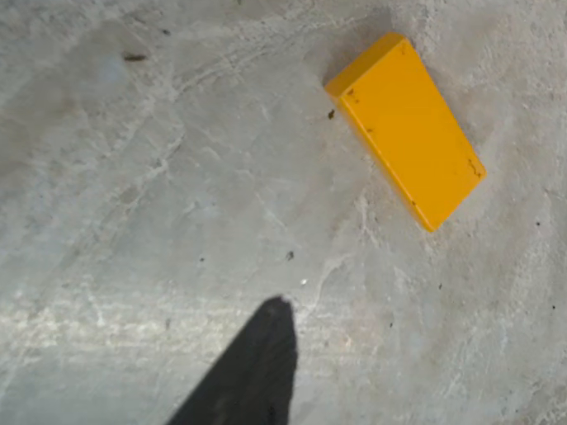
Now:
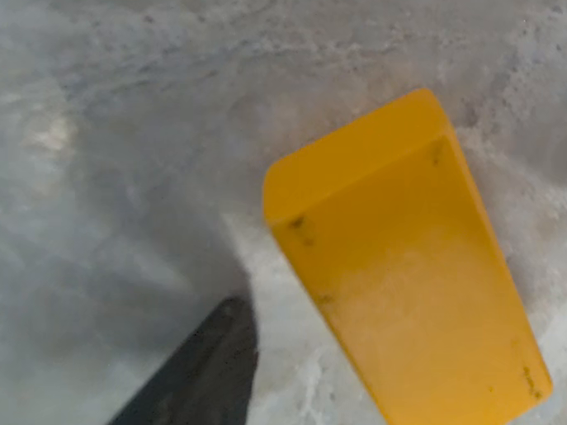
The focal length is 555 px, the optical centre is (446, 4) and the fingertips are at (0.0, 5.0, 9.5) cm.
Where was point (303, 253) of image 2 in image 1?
[355, 107]
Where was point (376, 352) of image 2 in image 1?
[396, 157]
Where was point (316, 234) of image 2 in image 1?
[360, 97]
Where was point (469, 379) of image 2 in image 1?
[444, 168]
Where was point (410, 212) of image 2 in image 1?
[401, 80]
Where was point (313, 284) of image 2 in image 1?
[362, 123]
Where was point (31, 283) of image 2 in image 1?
[224, 169]
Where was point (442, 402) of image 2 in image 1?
[434, 183]
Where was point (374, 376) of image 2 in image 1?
[396, 171]
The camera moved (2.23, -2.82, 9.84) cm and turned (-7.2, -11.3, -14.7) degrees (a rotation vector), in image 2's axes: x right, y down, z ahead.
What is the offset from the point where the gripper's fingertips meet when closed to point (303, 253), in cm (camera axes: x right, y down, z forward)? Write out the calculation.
In image 1: (355, 107)
Lens distortion: small
Corrected for the turn = (355, 107) rotated by (7.2, 11.3, 14.7) degrees = (451, 24)
Parallax in y = 24 - 253 = -229 px
Pixels from centre = 24 - 4 = 20 px
Depth = (focal length × move down - pixels from centre × move ahead) / parallax = (555 × (-2.82) - 20 × 9.84) / (-229) = (-1565.1 - 196.8) / (-229) = -1761.9 / (-229) = 7.7 cm
Right of the camera ≈ -2.0 cm
Down from the camera ≈ 3.2 cm
Offset = (right, down, depth) - fingertips = (-2.0, 3.2, 7.7) - (0.0, 5.0, 9.5) = (-2.0, -1.8, -1.8) cm
Between the fingers? no
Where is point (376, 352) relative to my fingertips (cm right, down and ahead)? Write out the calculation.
In image 1: (396, 157)
Lens distortion: small
Corrected for the turn = (396, 157) rotated by (7.2, 11.3, 14.7) degrees = (477, 81)
Parallax in y = 81 - 352 = -271 px
Pixels from centre = 81 - 4 = 77 px
Depth = (focal length × move down - pixels from centre × move ahead) / parallax = (555 × (-2.82) - 77 × 9.84) / (-271) = (-1565.1 - 757.68) / (-271) = -2322.78 / (-271) = 8.6 cm
Right of the camera ≈ -1.1 cm
Down from the camera ≈ 5.0 cm
Offset = (right, down, depth) - fingertips = (-1.1, 5.0, 8.6) - (0.0, 5.0, 9.5) = (-1.1, 0.0, -0.9) cm
Between the fingers? yes
